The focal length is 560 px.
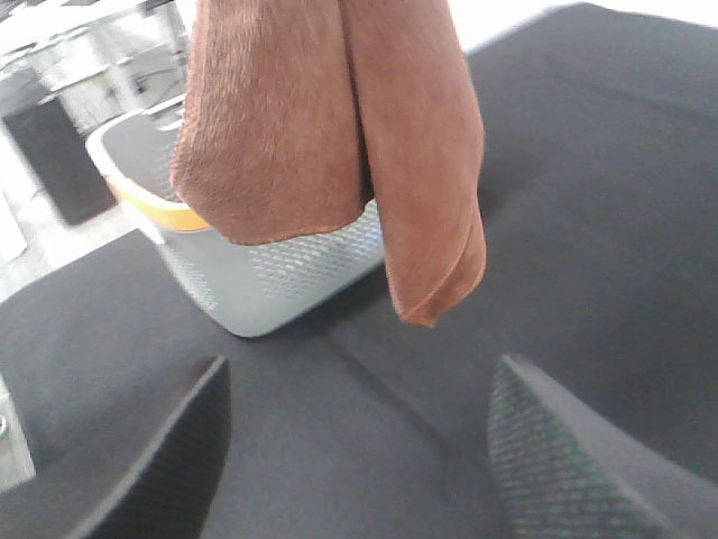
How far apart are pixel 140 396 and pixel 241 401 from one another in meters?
0.118

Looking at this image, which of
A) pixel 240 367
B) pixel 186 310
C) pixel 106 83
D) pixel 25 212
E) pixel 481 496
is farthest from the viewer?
pixel 106 83

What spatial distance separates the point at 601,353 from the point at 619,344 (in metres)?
0.021

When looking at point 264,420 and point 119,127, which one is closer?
point 264,420

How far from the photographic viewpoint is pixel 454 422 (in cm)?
51.5

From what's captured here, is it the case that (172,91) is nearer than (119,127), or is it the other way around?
(119,127)

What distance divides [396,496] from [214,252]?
0.273m

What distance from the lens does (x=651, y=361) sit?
52.9 cm

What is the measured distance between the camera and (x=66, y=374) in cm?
64.9

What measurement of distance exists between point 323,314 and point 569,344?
266mm

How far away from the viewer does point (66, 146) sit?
7.867 ft

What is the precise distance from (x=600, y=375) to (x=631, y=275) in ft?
0.471

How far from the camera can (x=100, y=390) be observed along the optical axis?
62.2 centimetres

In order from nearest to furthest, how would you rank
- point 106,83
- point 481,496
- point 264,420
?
1. point 481,496
2. point 264,420
3. point 106,83

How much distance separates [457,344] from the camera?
0.584m

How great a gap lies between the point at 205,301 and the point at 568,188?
0.487 metres

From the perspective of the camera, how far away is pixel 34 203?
274.3 centimetres

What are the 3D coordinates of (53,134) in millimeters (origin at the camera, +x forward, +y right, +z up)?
(2343, -1264, 478)

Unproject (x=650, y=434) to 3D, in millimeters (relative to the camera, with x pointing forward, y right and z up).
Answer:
(476, 244, -154)

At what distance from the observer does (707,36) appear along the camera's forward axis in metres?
1.020

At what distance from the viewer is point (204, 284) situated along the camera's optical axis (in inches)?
22.38

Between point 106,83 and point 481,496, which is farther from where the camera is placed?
point 106,83

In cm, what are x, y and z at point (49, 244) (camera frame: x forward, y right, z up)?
(244.3, -133.4, 2.5)
